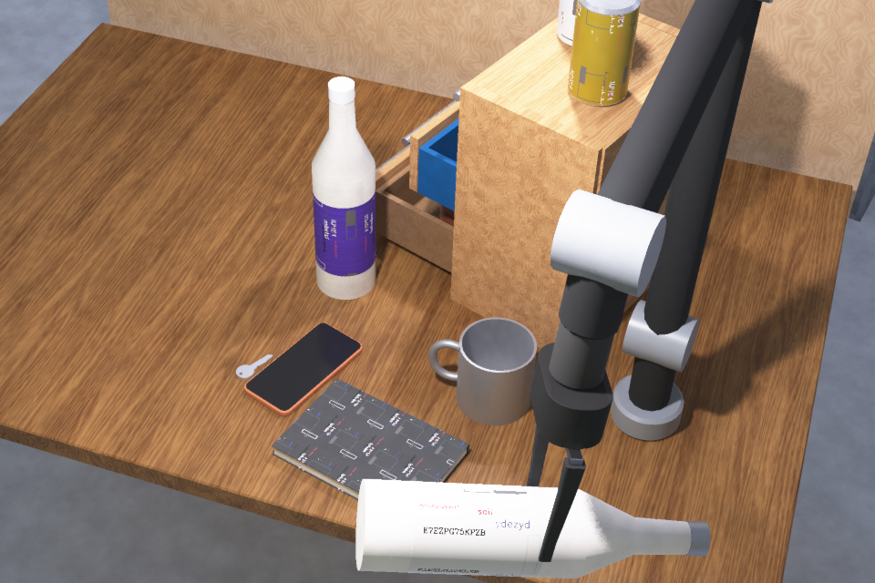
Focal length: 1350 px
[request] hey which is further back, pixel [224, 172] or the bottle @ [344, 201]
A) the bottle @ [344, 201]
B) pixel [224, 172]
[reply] B
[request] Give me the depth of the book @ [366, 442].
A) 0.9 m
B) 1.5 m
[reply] B
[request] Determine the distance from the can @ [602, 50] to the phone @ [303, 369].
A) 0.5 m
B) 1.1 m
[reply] A
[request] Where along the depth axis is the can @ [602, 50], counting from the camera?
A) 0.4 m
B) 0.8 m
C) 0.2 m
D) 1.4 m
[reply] D
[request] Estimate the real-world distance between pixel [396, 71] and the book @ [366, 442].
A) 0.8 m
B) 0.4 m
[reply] A
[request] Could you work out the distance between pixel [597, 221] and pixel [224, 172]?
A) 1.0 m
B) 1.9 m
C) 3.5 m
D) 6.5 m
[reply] A
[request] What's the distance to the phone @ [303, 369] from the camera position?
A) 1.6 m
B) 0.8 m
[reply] A
